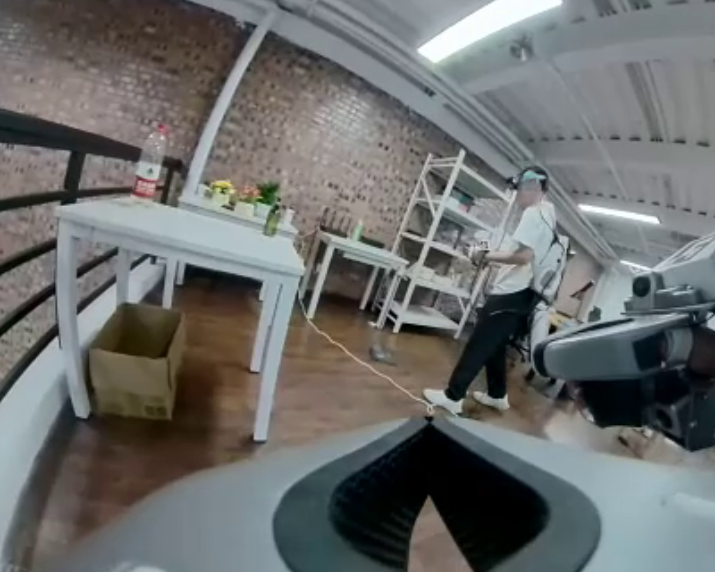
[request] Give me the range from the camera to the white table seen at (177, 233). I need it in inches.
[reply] 30.7 inches
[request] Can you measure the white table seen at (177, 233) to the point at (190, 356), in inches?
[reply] 34.3 inches
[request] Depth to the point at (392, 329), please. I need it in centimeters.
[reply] 280.3 centimeters
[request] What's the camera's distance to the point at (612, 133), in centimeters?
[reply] 177.0 centimeters
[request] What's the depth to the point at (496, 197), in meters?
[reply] 2.774 meters
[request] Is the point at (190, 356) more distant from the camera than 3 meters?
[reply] nope
